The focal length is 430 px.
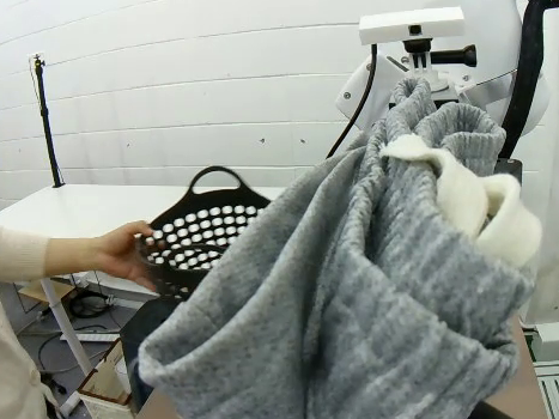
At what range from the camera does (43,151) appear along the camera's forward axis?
6.984ft

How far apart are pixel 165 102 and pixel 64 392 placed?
1.389m

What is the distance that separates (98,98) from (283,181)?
39.10 inches

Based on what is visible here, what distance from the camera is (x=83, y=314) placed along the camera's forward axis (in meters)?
2.002

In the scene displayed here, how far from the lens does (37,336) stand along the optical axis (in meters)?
2.036

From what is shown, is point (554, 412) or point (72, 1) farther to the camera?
point (72, 1)

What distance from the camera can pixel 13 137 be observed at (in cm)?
215.6

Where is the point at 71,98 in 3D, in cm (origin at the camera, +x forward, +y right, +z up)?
(197.7, -106.2, 55.7)

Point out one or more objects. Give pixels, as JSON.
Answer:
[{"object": "basket", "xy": [201, 236]}, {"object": "pants", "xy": [345, 313]}]

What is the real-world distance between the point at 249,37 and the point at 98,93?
2.649 ft

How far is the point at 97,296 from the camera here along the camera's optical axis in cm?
211.4

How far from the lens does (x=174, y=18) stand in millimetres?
1722

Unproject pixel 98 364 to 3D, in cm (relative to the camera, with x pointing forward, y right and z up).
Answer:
(154.4, -72.4, -61.0)

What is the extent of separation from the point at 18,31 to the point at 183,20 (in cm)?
104.1

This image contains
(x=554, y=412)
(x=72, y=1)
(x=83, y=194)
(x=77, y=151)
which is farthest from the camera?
(x=77, y=151)

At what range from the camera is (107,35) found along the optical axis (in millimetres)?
1817

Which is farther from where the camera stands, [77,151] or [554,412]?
[77,151]

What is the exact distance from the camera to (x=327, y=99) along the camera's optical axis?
66.24 inches
